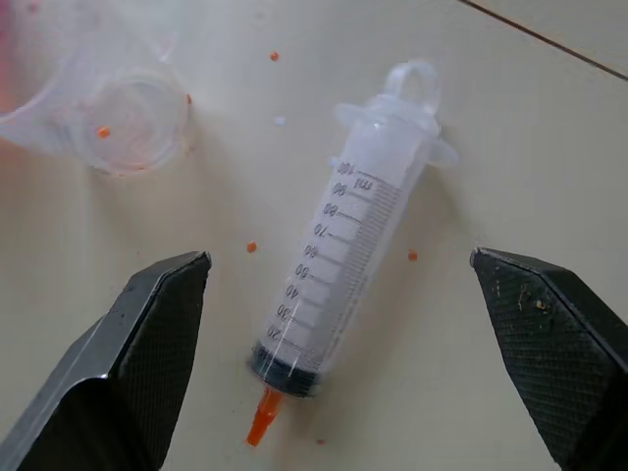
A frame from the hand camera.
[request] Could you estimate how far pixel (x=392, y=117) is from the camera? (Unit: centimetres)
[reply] 16.9 centimetres.
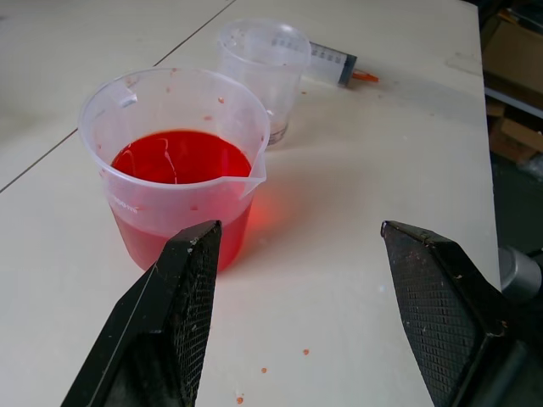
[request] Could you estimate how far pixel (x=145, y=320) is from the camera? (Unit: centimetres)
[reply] 6.0 centimetres.
